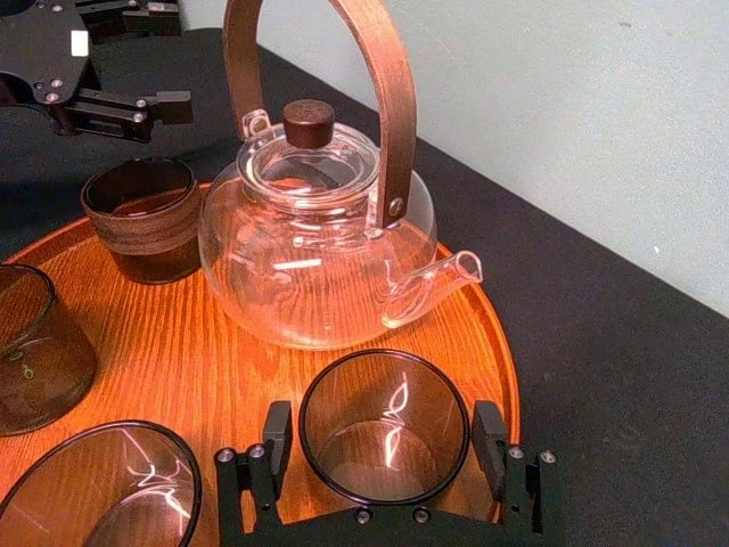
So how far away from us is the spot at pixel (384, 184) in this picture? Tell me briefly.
The distance from the camera to the spot at pixel (384, 184) is 0.196 meters.

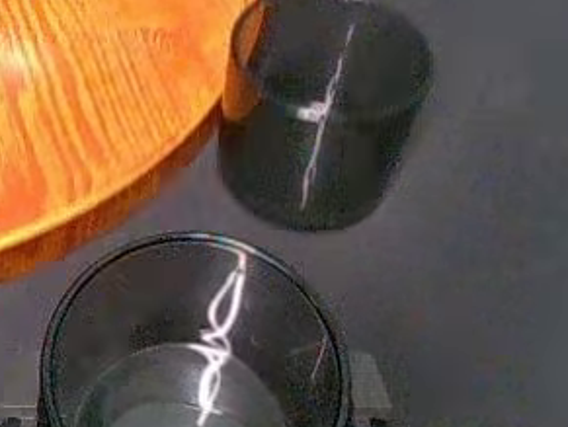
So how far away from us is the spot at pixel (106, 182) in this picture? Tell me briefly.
The distance from the camera to the spot at pixel (106, 182) is 0.269 meters.

